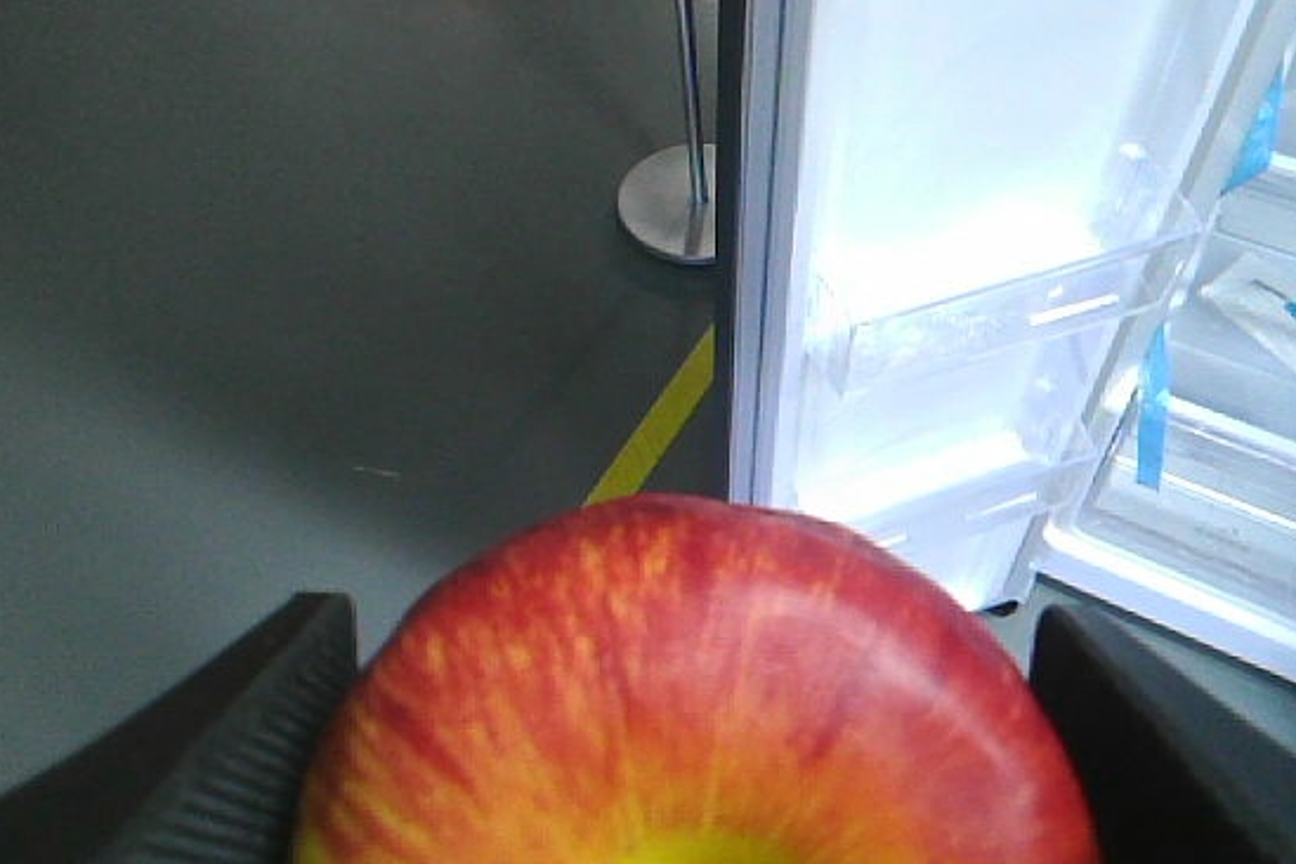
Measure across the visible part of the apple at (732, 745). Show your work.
True span: about 6.0 cm
Opposite edges: (322, 745), (1058, 745)
Span in the image = 1058 - 322 = 736 px
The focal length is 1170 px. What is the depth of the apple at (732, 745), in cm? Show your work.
Depth = focal length * true span / span in the image = 1170 * 6.0 / 736 = 9.5 cm
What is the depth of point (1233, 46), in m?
0.766
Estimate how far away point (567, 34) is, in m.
2.283
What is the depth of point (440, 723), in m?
0.092
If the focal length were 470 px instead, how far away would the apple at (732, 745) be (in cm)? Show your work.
Depth = focal length * true span / span in the image = 470 * 6.0 / 736 = 3.8 cm
